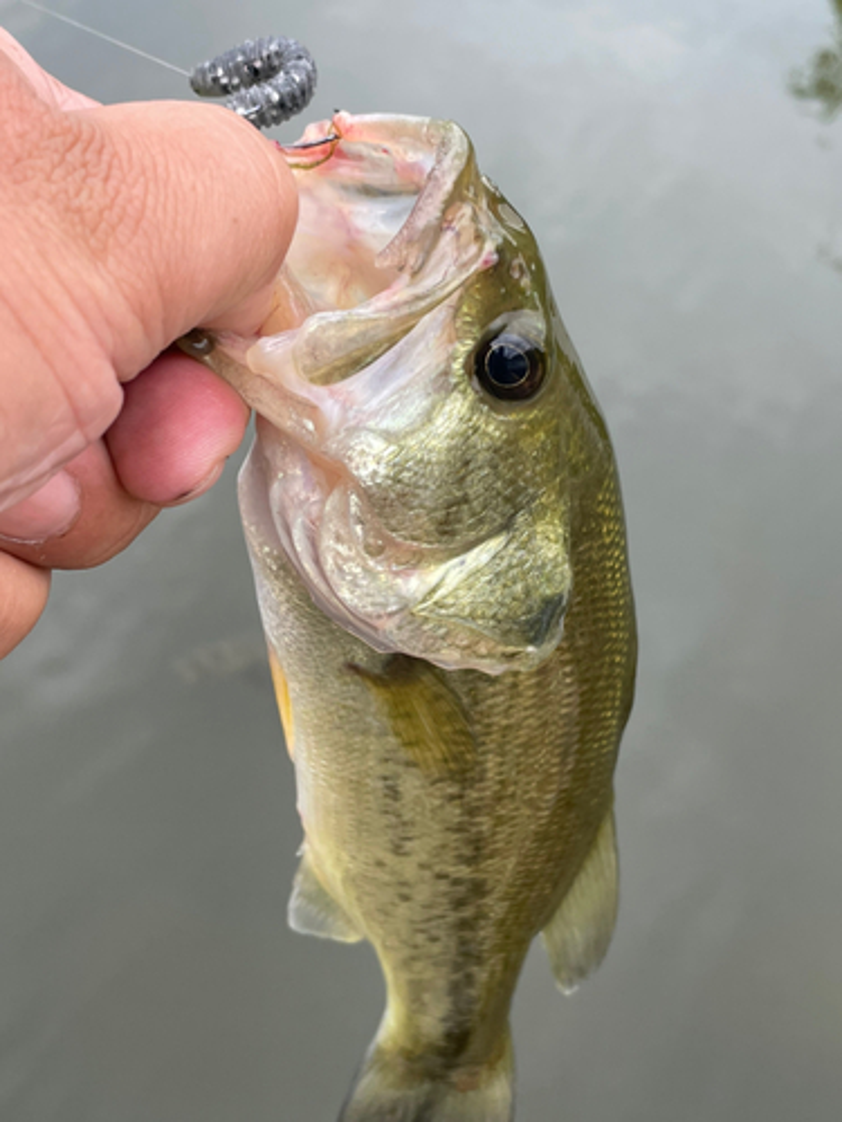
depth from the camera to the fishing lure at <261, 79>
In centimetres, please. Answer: The image puts the fishing lure at <261, 79> at a depth of 21.0 centimeters.
